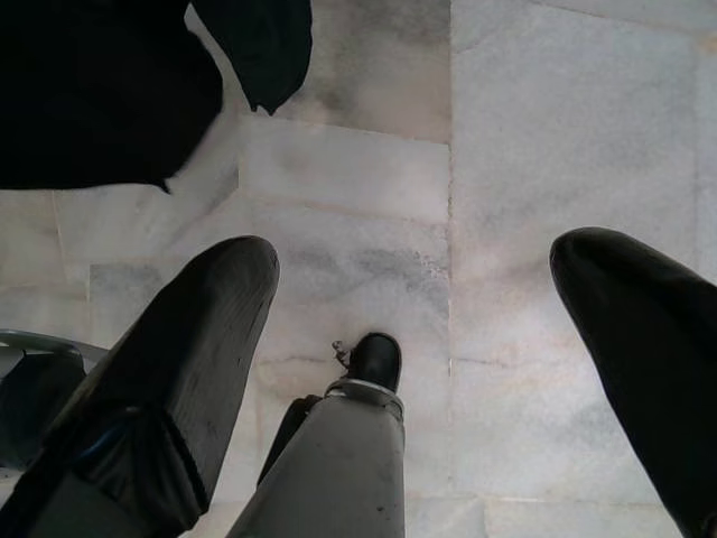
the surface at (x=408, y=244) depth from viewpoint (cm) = 62.3
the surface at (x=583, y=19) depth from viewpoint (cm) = 60.4
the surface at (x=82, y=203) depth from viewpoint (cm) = 68.0
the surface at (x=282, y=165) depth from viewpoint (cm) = 63.9
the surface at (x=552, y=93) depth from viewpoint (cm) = 60.7
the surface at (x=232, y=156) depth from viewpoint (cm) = 64.7
